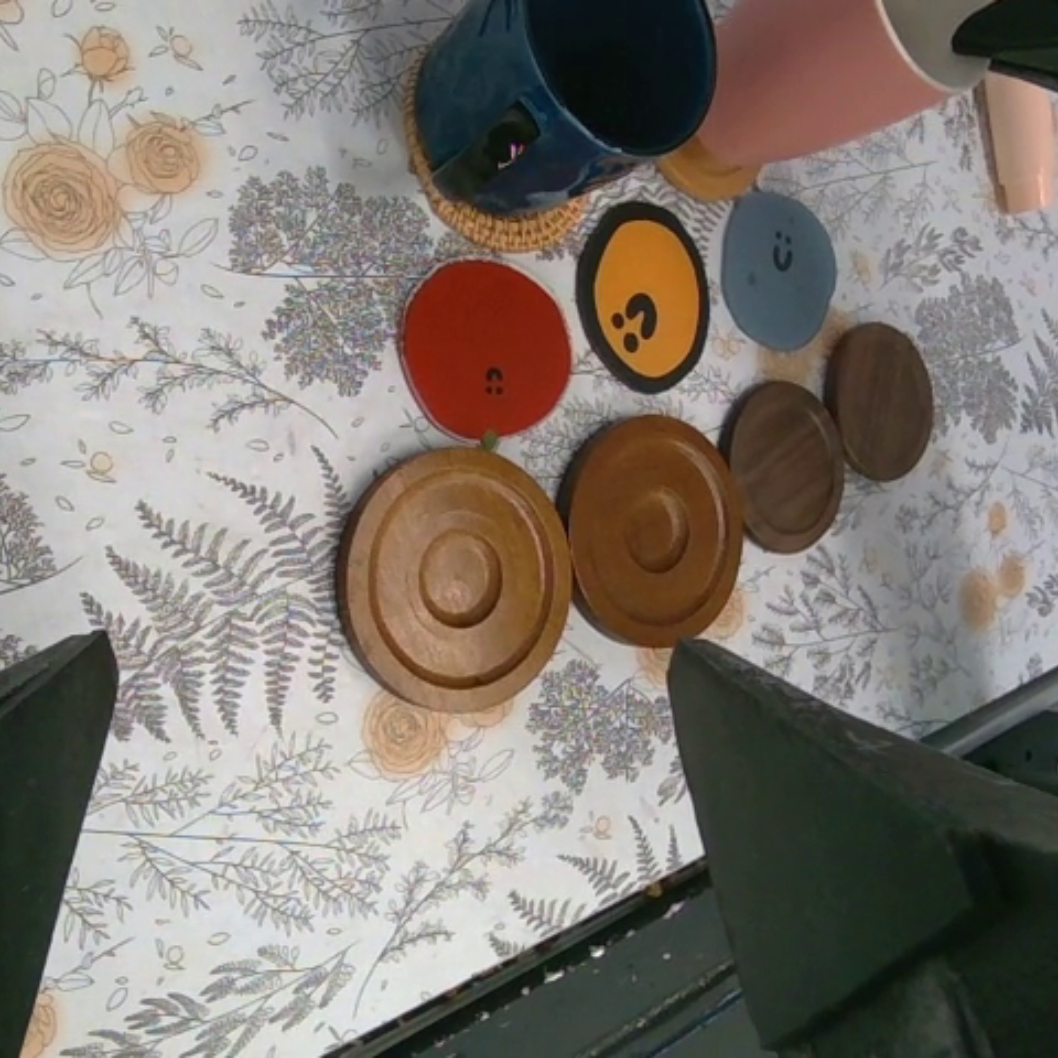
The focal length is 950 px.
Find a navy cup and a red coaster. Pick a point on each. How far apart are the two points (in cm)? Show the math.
Navy cup: pixel (613, 54), depth ≈ 38.2 cm
Red coaster: pixel (483, 325), depth ≈ 40.9 cm
Offset in the image plane ≈ 11.6 cm
Depth offset = 40.9 − 38.2 = 2.7 cm
Total distance = √(offset in the image plane² + depth offset²) = √(11.6² + 2.7²) = 11.9 cm
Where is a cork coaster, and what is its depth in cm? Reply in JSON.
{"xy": [530, 232], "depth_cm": 41.8}
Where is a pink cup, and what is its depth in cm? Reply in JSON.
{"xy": [834, 67], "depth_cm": 37.3}
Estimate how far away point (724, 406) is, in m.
0.481
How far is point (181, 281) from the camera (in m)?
0.349
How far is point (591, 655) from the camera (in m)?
0.437
